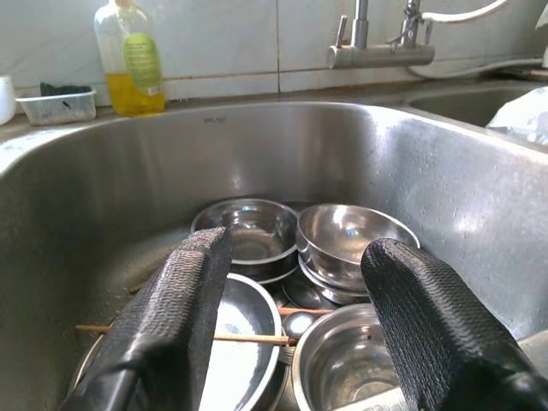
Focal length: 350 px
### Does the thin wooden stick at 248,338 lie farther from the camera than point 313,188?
No

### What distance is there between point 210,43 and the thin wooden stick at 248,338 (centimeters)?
42.2 cm

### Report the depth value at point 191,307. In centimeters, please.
6.3 cm

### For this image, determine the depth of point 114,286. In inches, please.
16.7 in

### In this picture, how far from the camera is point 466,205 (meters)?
0.381 m

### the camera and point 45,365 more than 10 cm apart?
Yes

